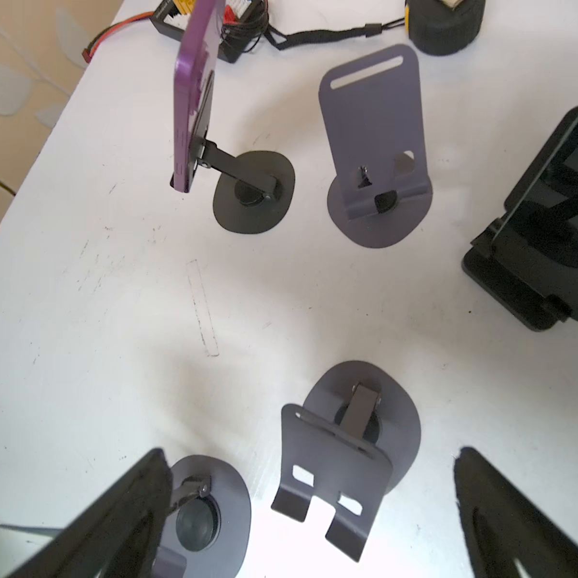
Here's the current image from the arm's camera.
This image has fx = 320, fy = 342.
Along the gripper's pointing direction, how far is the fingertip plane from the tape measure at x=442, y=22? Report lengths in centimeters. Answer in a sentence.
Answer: Only counting the approach direction, the tape measure at x=442, y=22 is forward of the fingertip plane by 26.7cm.
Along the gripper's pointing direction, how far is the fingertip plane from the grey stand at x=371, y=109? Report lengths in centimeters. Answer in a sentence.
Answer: Only counting the approach direction, the grey stand at x=371, y=109 is forward of the fingertip plane by 15.1cm.
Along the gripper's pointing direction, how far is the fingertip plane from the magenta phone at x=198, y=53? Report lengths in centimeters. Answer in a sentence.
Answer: Only counting the approach direction, the magenta phone at x=198, y=53 is forward of the fingertip plane by 10.8cm.
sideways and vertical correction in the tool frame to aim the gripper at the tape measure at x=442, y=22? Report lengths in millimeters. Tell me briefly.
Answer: It's 110mm to the right and 145mm up.
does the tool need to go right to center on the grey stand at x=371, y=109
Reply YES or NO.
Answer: YES
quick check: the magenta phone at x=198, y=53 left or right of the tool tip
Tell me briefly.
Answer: The magenta phone at x=198, y=53 lies to the gripper's left.
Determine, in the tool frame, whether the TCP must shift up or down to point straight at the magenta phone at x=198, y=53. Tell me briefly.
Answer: The gripper should go up.
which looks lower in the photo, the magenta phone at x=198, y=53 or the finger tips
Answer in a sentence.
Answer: The finger tips are lower in the photo.
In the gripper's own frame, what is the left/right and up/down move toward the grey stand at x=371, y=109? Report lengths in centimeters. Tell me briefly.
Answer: Move 3.6cm to the right and 8.6cm up.
